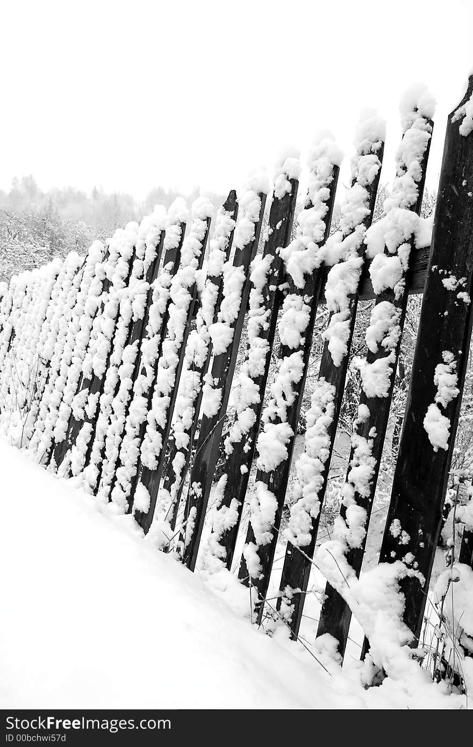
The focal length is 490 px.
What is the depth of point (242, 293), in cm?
134.6
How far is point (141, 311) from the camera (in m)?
1.723
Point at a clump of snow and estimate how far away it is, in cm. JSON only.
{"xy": [443, 400], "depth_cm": 92.0}
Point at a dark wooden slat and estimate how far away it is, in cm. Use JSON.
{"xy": [373, 436], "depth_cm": 101.0}
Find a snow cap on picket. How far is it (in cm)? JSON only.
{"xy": [286, 170], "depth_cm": 126.9}
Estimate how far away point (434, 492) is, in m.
0.911
